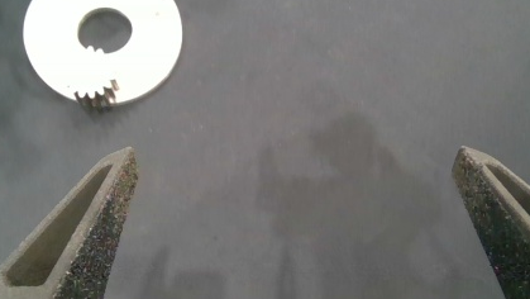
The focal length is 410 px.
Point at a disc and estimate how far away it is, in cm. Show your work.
Pixel: (151, 38)
Endpoints: (26, 50), (180, 17)
Size in pixels = sqrt((180 - 26)**2 + (50 - 17)**2) = 157 px
Real size ~ 13.7 cm
Depth = focal length * real size / size in pixels = 410 * 13.7 / 157 = 35.8 cm
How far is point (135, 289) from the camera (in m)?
0.34
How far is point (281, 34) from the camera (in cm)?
39.8
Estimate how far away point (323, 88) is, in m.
0.39
